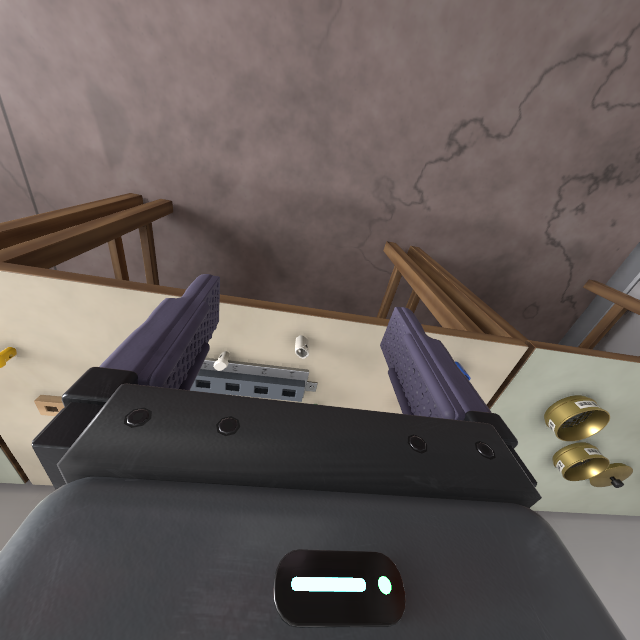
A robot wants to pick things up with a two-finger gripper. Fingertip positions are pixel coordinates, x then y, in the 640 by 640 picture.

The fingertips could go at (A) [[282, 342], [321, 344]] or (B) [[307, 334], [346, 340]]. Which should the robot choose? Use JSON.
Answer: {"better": "A", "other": "finger_hits_object"}

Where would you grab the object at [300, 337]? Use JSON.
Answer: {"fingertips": [[293, 337], [311, 348]]}

